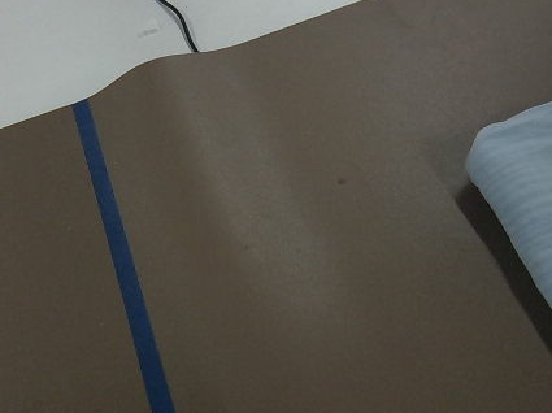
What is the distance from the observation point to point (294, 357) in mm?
272

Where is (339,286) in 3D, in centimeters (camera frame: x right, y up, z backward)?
(3.0, -3.8, -28.7)

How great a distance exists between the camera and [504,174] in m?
0.30

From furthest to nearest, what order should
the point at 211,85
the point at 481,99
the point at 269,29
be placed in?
1. the point at 269,29
2. the point at 211,85
3. the point at 481,99

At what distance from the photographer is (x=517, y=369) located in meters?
0.26

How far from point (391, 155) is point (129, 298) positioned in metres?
0.15

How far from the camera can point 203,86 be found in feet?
1.16

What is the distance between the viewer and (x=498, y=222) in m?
0.30

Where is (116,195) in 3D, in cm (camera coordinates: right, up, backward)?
(-8.6, 0.6, -32.4)

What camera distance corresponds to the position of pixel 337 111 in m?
0.34

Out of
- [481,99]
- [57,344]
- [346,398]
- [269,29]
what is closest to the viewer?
[346,398]

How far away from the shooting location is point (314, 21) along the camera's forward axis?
1.224 ft

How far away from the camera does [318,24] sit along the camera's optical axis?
371mm

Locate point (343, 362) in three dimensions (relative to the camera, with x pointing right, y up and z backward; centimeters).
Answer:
(3.0, -6.9, -26.9)

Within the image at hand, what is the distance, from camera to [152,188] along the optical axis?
1.061ft

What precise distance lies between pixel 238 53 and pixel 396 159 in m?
0.12

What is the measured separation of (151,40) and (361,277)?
33.1 cm

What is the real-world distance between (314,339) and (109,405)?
9.6cm

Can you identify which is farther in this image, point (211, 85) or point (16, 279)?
point (211, 85)

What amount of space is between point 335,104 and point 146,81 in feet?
0.37

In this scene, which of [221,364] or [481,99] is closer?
[221,364]

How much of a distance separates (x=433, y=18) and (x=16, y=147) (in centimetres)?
25.8

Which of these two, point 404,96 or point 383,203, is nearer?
point 383,203
